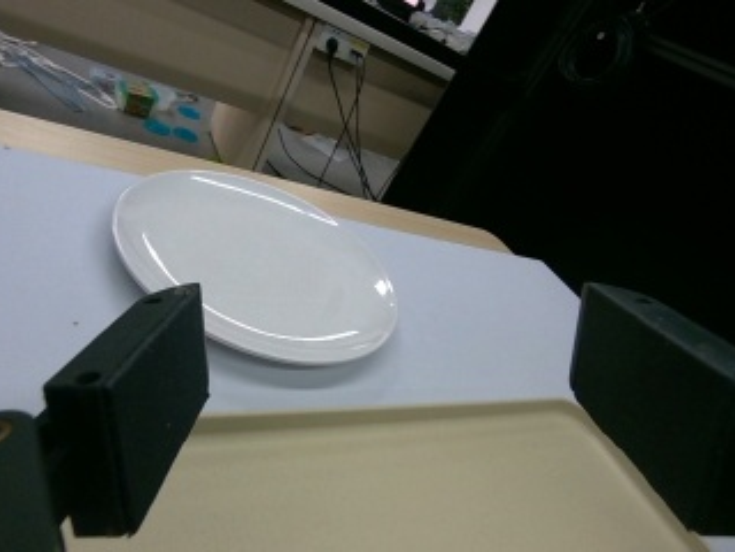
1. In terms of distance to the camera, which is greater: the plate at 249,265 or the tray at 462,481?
The plate
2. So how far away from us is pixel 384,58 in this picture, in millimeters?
1575 millimeters
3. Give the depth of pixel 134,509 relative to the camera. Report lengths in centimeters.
6.8 centimeters
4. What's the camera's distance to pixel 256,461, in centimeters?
23.0 centimeters
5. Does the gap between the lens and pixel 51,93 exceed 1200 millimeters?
Yes
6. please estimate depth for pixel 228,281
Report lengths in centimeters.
32.6 centimeters
